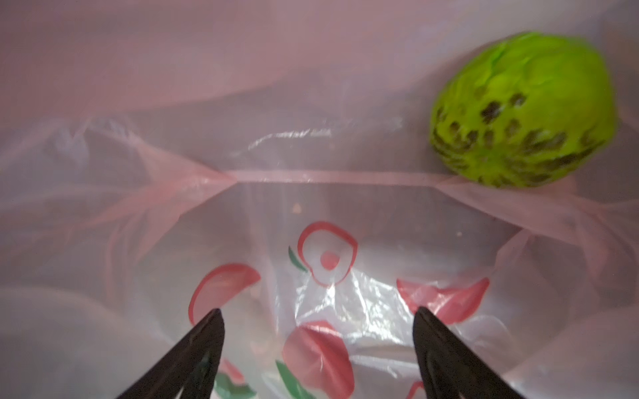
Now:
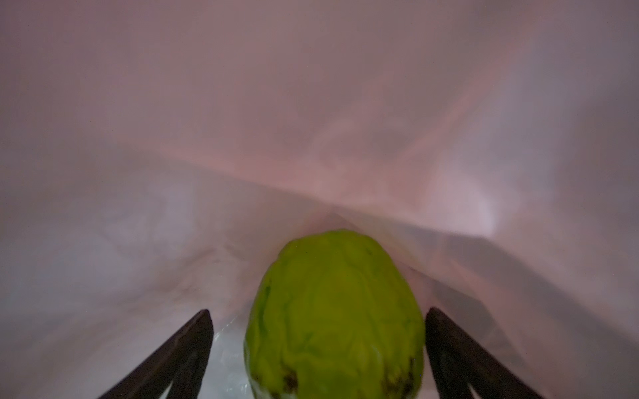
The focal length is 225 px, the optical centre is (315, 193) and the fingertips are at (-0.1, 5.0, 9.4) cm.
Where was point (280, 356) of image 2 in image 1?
[515, 85]
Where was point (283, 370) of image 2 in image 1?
[515, 91]
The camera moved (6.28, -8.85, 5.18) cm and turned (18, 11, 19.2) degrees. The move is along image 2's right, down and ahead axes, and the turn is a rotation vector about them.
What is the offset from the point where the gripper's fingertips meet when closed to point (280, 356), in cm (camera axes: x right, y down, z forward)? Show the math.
Same point in image 1: (515, 85)
Lens distortion: small
Corrected for the turn = (515, 85) rotated by (-18, -11, -19.2) degrees = (407, 130)
Parallax in y = 130 − 356 = -226 px
Pixels from centre = 130 − 193 = -63 px
Depth = (focal length × move down − pixels from centre × move ahead) / parallax = (225 × (-8.85) − (-63) × 5.18) / (-226) = (-1991.25 − (-326.34)) / (-226) = -1664.91 / (-226) = 7.4 cm
Right of the camera ≈ -1.2 cm
Down from the camera ≈ 5.0 cm
From the fingertips = (right, down, depth) − fingertips = (-1.2, 5.0, 7.4) − (-0.1, 5.0, 9.4) = (-1.1, 0.0, -2.0) cm
If I closed now, would that point be between the fingertips? yes
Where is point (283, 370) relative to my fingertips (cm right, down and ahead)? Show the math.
Same point in image 1: (515, 91)
Lens distortion: small
Corrected for the turn = (515, 91) rotated by (-18, -11, -19.2) degrees = (410, 134)
Parallax in y = 134 − 370 = -236 px
Pixels from centre = 134 − 193 = -59 px
Depth = (focal length × move down − pixels from centre × move ahead) / parallax = (225 × (-8.85) − (-59) × 5.18) / (-236) = (-1991.25 − (-305.62)) / (-236) = -1685.63 / (-236) = 7.1 cm
Right of the camera ≈ -1.0 cm
Down from the camera ≈ 5.3 cm
From the fingertips = (right, down, depth) − fingertips = (-1.0, 5.3, 7.1) − (-0.1, 5.0, 9.4) = (-0.9, 0.3, -2.3) cm
If I closed now, would that point be between the fingertips? yes
